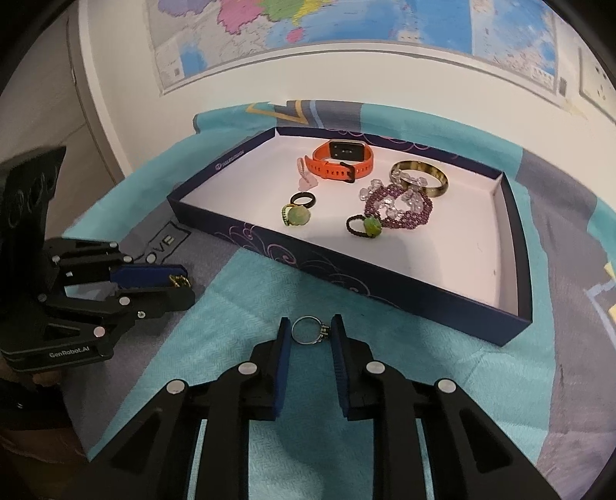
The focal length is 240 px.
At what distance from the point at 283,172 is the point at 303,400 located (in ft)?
0.73

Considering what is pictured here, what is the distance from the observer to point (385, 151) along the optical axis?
235 millimetres

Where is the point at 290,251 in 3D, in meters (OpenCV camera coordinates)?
(-0.012, -0.009, 0.145)

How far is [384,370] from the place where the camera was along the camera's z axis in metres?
0.08

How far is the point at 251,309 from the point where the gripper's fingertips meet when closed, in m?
0.04

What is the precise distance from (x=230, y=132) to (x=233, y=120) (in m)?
0.04

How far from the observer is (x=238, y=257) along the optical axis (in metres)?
0.17

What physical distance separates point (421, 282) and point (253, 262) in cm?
11.4

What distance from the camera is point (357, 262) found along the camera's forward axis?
11.9cm

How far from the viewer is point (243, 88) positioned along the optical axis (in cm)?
37.7

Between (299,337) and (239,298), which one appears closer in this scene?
(299,337)

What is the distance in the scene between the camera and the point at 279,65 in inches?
12.16

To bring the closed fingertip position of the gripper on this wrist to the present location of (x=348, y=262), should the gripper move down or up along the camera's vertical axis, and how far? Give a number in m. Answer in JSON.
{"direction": "up", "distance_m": 0.039}

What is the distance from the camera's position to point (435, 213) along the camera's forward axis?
180 mm

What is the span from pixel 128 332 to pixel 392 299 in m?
0.19

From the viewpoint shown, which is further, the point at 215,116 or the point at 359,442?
the point at 215,116

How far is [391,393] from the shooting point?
0.06m

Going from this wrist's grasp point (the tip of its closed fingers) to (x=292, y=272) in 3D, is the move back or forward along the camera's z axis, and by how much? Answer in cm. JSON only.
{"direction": "forward", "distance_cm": 2.9}

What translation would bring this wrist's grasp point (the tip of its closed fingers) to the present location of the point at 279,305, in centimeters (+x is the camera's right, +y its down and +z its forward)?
(-1.9, -1.2, 1.4)

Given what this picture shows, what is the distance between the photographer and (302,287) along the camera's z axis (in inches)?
5.91

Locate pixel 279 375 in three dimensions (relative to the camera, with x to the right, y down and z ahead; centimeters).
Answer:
(-1.1, 4.1, 8.2)

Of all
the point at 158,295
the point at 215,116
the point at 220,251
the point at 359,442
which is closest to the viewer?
the point at 359,442

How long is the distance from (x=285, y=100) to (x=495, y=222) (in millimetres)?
391

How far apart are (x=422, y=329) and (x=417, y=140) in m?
0.29

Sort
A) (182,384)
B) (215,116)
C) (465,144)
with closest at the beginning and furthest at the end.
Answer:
(182,384)
(465,144)
(215,116)

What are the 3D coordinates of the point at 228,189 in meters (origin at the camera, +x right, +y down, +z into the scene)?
(-0.088, -0.085, 0.239)

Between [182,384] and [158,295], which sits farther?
[158,295]
